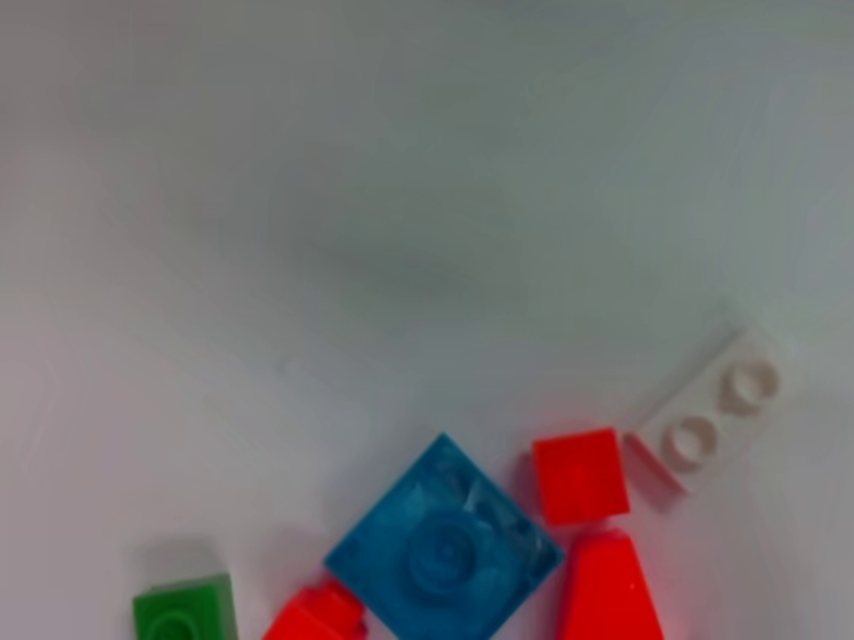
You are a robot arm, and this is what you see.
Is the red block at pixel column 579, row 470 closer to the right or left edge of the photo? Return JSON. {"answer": "right"}
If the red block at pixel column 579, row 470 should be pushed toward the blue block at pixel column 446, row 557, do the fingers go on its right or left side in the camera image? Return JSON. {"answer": "right"}
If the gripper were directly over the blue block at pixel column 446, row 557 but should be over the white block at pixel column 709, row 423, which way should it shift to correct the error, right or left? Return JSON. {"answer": "right"}
